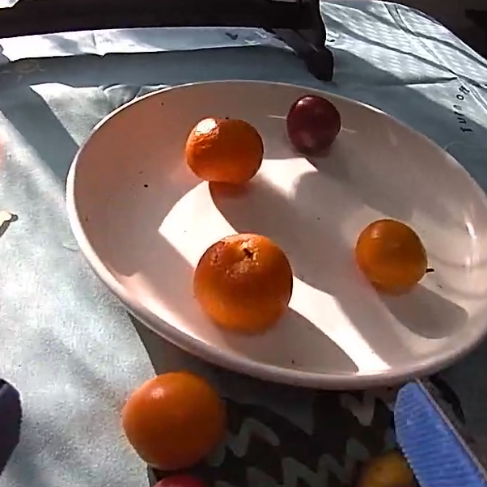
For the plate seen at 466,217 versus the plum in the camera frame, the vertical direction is down.
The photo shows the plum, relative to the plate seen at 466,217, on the left.
